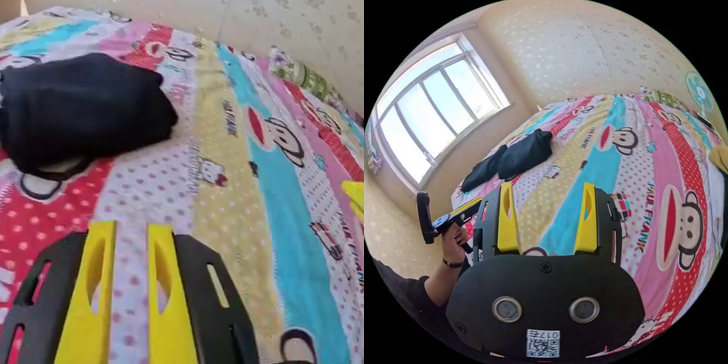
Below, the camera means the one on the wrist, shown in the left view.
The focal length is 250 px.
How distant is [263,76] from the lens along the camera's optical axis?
1.07 metres

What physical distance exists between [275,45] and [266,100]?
68.8 cm

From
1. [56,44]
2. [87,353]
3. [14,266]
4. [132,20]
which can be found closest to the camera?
[87,353]

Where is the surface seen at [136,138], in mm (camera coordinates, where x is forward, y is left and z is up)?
(367, 65, 64)

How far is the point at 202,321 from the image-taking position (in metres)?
0.07

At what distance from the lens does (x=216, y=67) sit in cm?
87.7

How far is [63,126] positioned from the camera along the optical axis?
0.966ft

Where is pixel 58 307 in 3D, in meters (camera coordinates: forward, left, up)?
(0.067, 0.039, -0.039)

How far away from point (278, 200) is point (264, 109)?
390 mm

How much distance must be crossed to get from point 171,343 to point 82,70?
15.91 inches

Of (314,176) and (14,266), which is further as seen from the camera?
(314,176)

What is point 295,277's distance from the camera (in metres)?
0.30

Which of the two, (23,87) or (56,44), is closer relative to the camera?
(23,87)

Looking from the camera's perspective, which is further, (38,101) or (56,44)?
(56,44)

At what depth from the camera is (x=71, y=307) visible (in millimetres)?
69

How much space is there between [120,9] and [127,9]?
3.8 centimetres

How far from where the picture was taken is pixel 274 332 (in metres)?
0.23

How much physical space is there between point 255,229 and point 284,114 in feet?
1.83

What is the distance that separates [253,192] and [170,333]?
0.34m

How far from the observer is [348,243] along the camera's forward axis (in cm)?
41.1

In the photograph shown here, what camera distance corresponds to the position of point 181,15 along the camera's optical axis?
120.3 cm

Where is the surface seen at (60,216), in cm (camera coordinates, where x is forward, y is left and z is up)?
(24.8, 12.9, -3.4)

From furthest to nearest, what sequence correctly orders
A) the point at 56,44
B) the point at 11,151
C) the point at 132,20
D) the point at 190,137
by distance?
1. the point at 132,20
2. the point at 56,44
3. the point at 190,137
4. the point at 11,151
